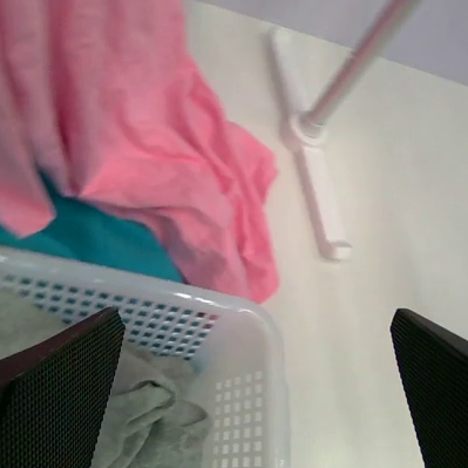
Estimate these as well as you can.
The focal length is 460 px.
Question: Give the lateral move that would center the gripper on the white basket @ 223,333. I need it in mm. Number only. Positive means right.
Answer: -30

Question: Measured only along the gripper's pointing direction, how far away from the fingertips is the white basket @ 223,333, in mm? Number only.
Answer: 109

